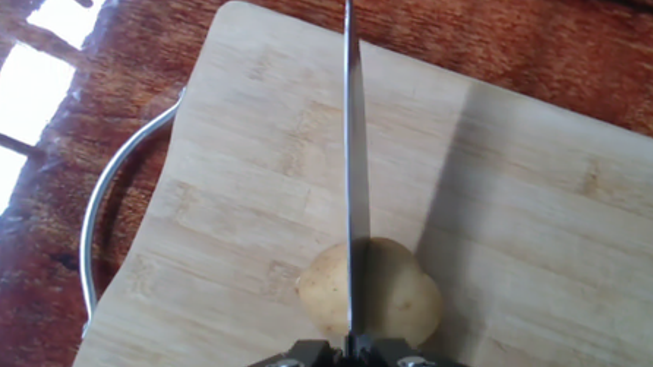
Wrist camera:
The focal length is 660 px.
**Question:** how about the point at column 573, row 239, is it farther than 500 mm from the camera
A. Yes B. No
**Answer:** B. No

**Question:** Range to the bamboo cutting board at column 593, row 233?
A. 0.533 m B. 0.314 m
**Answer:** B. 0.314 m

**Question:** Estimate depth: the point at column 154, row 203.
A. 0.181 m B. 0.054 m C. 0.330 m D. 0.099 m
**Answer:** C. 0.330 m

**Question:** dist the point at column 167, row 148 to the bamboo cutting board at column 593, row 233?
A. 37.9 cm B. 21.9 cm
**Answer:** B. 21.9 cm

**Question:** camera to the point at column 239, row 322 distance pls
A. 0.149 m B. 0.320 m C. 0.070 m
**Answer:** B. 0.320 m

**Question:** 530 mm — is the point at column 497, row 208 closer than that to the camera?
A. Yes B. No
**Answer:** A. Yes

